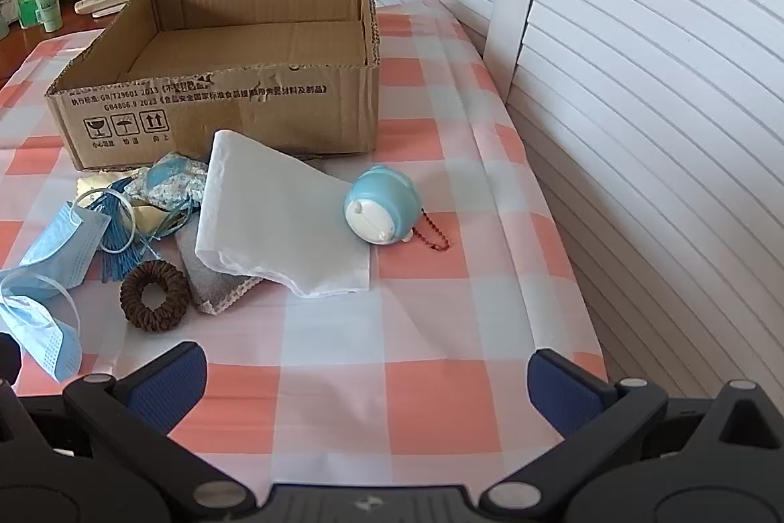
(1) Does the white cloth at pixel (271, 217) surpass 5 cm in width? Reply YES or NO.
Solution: YES
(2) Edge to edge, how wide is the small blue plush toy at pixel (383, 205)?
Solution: 4.4 cm
